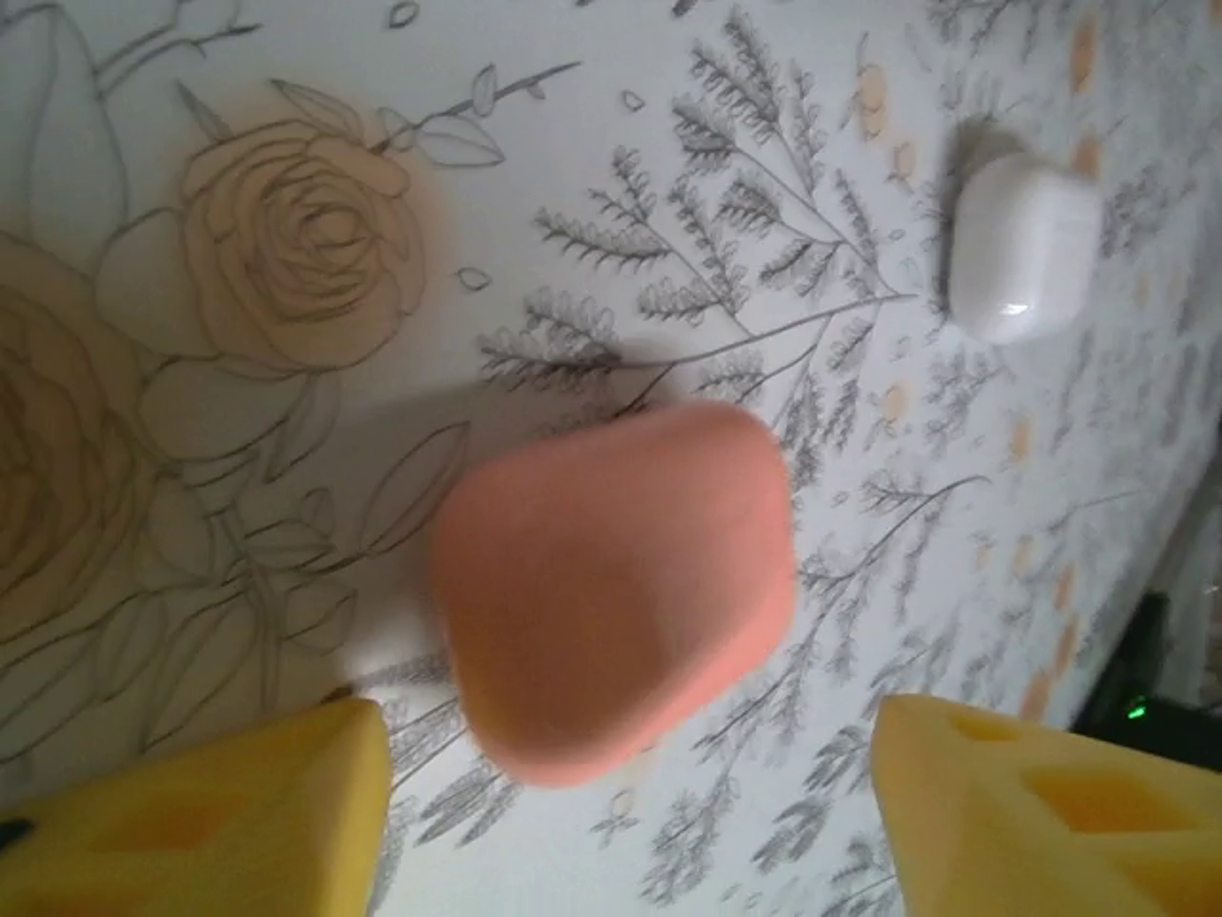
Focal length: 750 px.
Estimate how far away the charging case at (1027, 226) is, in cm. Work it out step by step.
Real size ≈ 4.3 cm
Endpoints: (1014, 342), (1035, 158)
Size in the image = √((1035 - 1014)² + (342 - 158)²) = 185 px
Depth = focal length × real size / size in the image = 750 × 4.3 / 185 = 17.4 cm
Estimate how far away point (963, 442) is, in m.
0.21
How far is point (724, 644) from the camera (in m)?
0.10
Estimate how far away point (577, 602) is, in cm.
9.1
